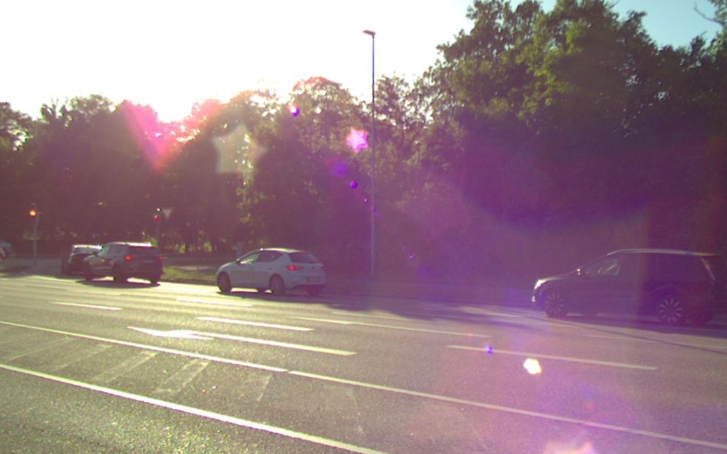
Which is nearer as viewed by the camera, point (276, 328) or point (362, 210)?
point (276, 328)

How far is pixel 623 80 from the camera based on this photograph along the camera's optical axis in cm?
3279

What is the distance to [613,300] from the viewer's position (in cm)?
1629

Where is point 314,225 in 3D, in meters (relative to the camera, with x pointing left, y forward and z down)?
(2.60, 42.13, -0.07)

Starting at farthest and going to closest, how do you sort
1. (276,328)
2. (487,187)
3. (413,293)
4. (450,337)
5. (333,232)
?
(333,232) > (487,187) > (413,293) > (276,328) > (450,337)

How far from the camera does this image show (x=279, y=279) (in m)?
24.1

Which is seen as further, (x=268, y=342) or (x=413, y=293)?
(x=413, y=293)

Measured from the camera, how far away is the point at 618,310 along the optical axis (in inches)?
644

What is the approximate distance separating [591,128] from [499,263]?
19.7ft

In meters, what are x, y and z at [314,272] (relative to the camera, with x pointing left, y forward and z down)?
(1.47, 23.99, 1.36)

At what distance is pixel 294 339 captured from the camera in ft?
36.9

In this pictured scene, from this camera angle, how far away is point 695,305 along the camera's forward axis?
50.2 ft

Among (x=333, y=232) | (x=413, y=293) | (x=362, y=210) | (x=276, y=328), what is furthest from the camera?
(x=333, y=232)

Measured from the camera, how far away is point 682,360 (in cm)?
925

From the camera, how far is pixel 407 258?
3241 centimetres

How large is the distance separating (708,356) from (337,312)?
8.61 metres

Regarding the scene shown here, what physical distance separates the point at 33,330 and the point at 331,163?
3028 cm

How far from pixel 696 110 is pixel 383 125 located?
82.9 feet

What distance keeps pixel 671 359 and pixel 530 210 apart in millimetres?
22818

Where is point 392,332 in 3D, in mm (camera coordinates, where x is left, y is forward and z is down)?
(-469, 12250, 1609)

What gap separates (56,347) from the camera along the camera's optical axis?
10.5m

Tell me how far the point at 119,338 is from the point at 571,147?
27.9m

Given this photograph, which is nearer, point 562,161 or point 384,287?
point 384,287
